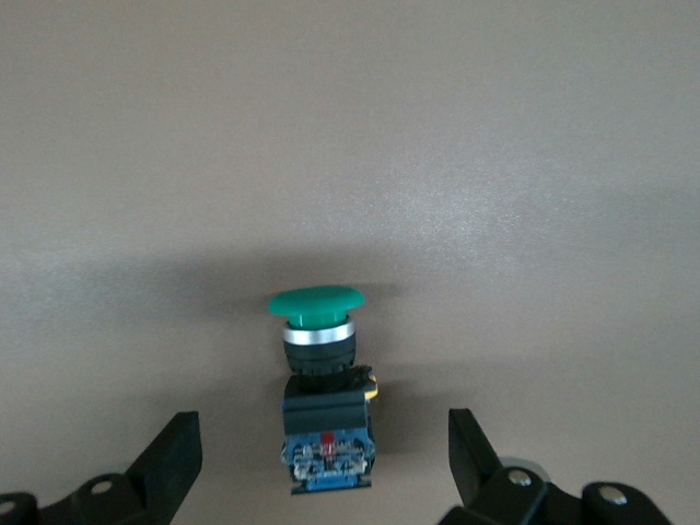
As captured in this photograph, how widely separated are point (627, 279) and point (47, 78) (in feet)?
0.91

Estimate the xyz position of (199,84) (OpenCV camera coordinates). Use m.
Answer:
(-0.069, -0.081, 0.189)

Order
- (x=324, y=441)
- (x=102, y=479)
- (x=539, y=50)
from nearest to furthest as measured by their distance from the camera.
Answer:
1. (x=102, y=479)
2. (x=324, y=441)
3. (x=539, y=50)

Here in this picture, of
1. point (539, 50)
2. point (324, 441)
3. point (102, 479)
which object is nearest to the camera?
point (102, 479)

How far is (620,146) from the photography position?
188mm

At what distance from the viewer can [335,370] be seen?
6.67 inches

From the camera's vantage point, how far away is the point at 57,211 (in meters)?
0.19

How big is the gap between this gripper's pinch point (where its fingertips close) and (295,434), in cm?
1.3

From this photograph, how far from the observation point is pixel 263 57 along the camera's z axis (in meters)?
0.19

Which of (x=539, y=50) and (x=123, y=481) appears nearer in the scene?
(x=123, y=481)

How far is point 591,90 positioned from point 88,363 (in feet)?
0.85

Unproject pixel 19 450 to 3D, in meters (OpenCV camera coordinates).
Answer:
(-0.156, 0.087, 0.197)

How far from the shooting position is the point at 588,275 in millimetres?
190

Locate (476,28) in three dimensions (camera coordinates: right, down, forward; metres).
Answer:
(0.055, -0.104, 0.186)

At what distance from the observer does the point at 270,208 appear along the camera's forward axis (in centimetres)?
19.1

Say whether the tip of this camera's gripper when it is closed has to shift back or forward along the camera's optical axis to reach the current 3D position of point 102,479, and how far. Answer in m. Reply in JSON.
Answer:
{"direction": "back", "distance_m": 0.059}

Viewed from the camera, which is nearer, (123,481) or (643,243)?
(123,481)

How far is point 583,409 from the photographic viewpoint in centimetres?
19.3

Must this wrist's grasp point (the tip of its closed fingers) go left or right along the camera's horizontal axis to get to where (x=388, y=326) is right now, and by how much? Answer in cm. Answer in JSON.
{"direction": "right", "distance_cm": 2.7}

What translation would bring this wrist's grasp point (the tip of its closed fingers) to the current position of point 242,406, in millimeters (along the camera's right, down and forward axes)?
(-40, 6, 31)

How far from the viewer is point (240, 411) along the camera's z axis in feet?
0.64

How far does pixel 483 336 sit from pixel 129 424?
6.66 inches

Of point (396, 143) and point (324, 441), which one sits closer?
point (324, 441)

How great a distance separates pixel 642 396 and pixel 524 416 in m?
0.06

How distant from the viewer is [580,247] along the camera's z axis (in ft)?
0.62

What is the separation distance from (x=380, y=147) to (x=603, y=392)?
0.496 feet

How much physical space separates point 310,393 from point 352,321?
3.3 cm
